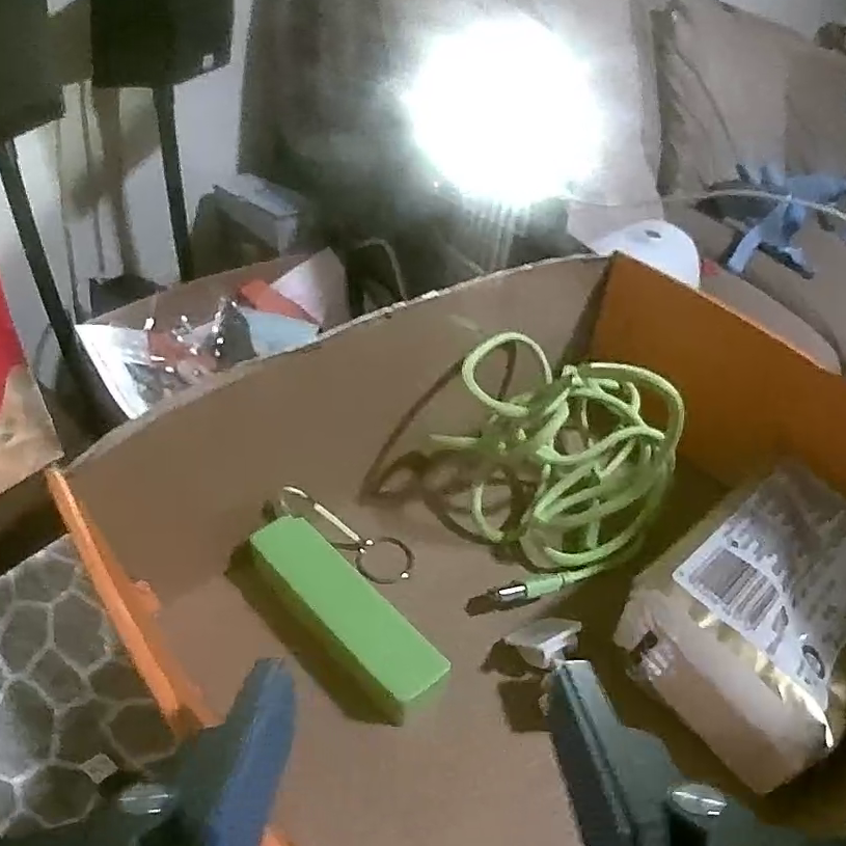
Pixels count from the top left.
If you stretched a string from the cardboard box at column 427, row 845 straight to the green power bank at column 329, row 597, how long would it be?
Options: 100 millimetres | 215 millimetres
100 millimetres
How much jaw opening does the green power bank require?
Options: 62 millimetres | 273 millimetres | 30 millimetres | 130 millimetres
30 millimetres
